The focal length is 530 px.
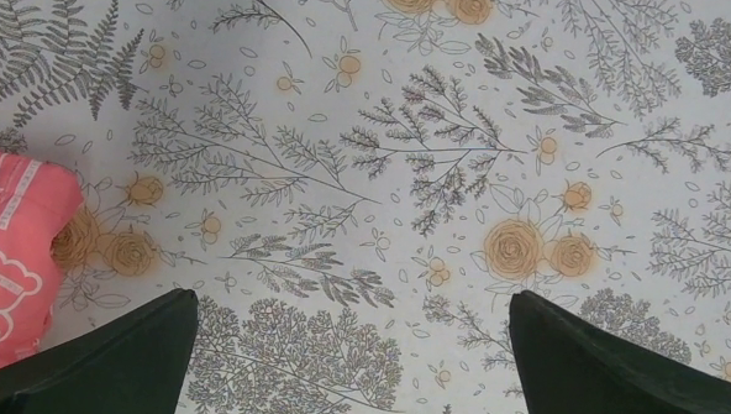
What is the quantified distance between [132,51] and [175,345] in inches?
9.73

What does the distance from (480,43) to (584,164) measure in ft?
0.34

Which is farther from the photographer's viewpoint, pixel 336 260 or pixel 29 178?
pixel 336 260

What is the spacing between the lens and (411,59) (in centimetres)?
34.1

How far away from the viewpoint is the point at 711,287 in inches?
14.15

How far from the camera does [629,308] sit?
0.35m

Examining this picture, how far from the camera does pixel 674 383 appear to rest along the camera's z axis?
0.08 meters

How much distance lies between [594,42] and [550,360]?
296mm

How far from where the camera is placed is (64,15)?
12.54 inches

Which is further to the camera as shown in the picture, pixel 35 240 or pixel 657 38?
pixel 657 38

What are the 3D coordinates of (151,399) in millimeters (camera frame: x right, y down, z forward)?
(-48, 43, 116)

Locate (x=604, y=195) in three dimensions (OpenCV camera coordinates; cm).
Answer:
(15.8, -0.7, 35.2)

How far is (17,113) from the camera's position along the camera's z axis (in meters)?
0.31

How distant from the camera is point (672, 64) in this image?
0.36 m

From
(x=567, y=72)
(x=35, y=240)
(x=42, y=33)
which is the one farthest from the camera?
(x=567, y=72)

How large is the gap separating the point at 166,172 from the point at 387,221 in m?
0.14

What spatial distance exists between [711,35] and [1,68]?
454 mm

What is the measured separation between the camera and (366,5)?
33.9cm

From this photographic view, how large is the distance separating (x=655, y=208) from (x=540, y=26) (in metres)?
0.14

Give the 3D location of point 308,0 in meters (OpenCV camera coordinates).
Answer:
(-0.036, -0.127, 0.335)

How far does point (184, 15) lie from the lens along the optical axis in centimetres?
32.6

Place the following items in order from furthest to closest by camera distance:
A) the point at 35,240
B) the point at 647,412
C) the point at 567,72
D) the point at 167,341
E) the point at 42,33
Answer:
the point at 567,72
the point at 42,33
the point at 35,240
the point at 167,341
the point at 647,412

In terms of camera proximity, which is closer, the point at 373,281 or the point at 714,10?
the point at 373,281
